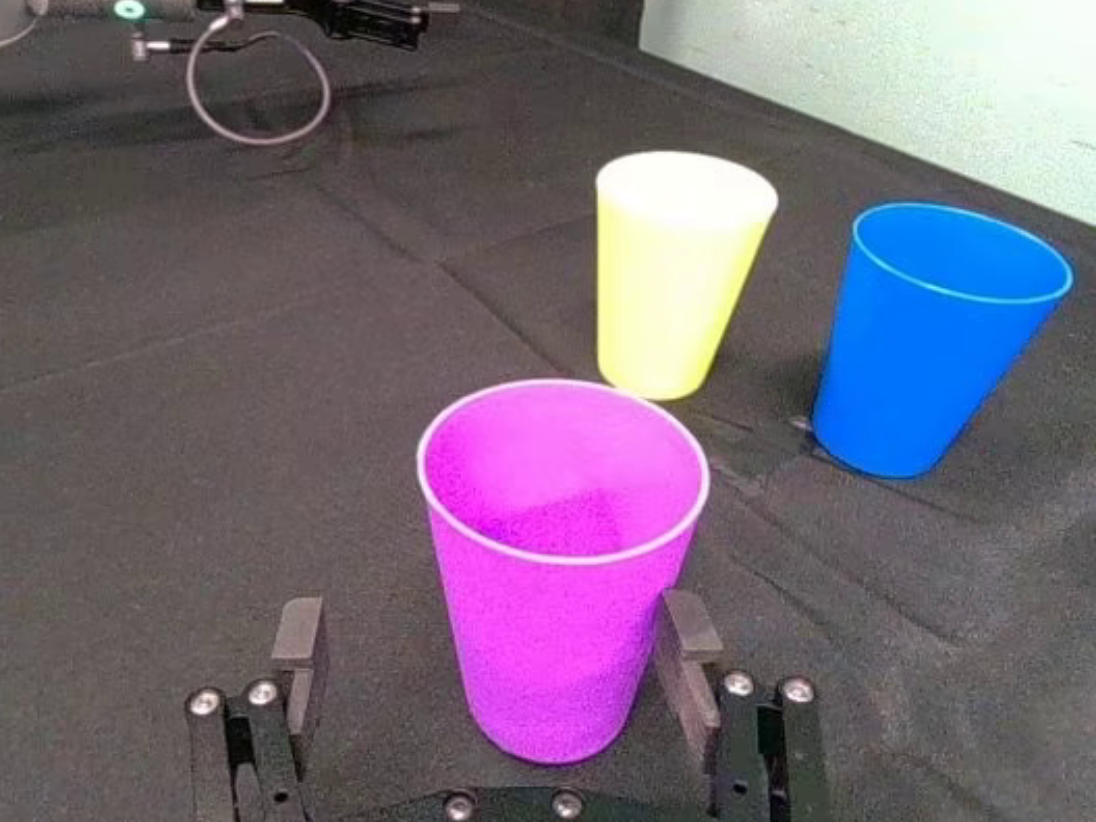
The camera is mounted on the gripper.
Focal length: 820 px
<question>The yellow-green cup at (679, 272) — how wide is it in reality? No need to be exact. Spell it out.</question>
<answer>fifty-four millimetres</answer>
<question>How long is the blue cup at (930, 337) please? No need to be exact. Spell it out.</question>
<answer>ninety-four millimetres</answer>
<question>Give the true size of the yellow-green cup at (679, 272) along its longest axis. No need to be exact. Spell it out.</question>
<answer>ninety-six millimetres</answer>
